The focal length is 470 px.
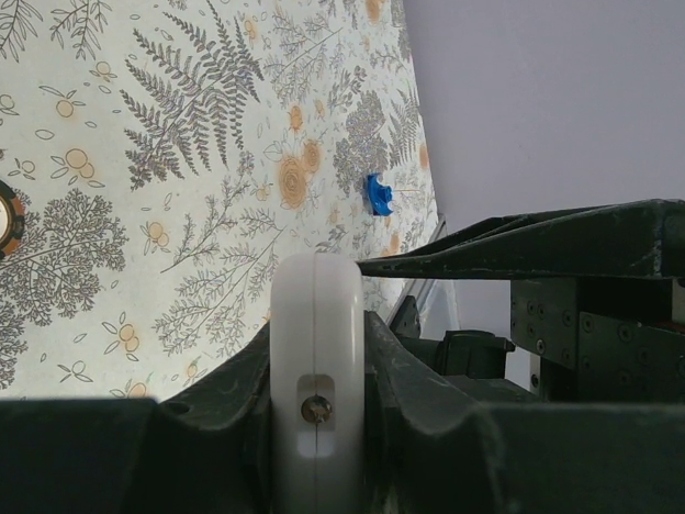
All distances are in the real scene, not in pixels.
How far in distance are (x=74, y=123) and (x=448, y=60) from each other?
0.573 m

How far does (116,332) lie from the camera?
254mm

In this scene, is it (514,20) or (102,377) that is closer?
(102,377)

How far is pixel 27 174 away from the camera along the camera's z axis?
0.697 ft

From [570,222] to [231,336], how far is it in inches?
9.88

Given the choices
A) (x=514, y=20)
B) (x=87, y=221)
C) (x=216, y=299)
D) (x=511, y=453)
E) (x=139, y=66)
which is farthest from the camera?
(x=514, y=20)

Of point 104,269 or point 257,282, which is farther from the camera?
point 257,282

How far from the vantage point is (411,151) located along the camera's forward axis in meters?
0.670

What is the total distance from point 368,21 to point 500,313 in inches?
22.37

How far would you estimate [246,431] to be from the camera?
2.72 inches

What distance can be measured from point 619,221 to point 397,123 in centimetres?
51.9

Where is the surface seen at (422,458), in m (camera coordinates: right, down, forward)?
(0.009, 0.023, 0.054)

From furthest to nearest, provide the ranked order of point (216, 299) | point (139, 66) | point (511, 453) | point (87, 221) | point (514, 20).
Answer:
point (514, 20)
point (216, 299)
point (139, 66)
point (87, 221)
point (511, 453)

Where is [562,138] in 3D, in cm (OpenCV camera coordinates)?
(31.5, -16.9, 67.8)

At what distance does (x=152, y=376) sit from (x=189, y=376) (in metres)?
0.031

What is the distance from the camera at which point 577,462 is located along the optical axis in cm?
3.3

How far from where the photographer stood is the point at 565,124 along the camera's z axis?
66.6 centimetres

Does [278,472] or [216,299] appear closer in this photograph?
[278,472]

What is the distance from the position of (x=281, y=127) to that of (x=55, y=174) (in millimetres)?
201

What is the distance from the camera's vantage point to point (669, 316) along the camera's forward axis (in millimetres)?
151

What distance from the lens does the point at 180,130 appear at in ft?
0.963

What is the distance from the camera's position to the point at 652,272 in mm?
129

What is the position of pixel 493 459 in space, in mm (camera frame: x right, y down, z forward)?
(11, 15, 36)
